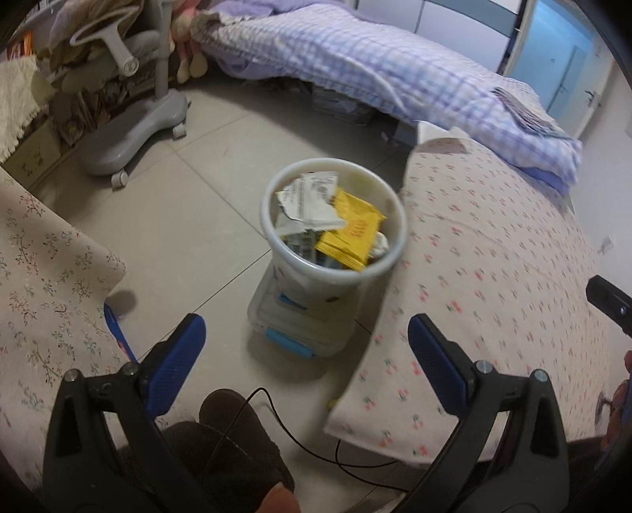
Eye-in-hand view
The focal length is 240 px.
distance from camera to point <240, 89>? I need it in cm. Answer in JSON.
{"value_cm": 108.6}
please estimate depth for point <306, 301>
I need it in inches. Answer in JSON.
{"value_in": 15.4}
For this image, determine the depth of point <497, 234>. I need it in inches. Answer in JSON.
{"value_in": 11.2}
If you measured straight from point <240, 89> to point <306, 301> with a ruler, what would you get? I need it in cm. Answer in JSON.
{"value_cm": 123.6}
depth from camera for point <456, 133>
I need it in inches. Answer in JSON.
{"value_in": 15.7}
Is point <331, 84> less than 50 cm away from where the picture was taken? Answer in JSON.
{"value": false}
